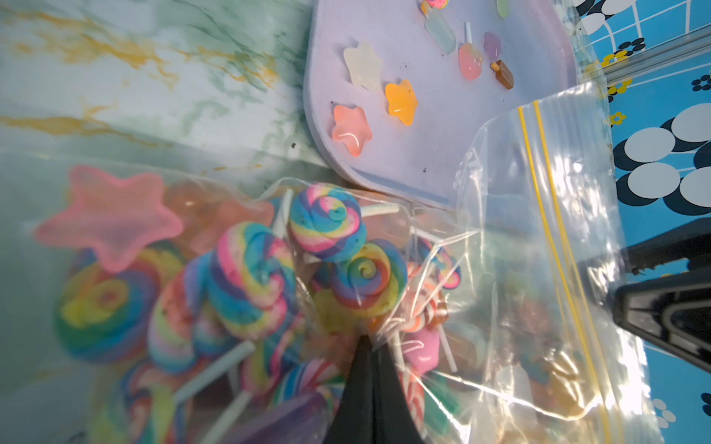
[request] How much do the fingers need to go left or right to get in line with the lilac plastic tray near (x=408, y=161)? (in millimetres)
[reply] right by 23 millimetres
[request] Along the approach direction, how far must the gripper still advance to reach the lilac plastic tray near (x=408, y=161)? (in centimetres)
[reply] approximately 7.3 centimetres
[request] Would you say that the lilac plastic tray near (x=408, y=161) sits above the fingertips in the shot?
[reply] yes
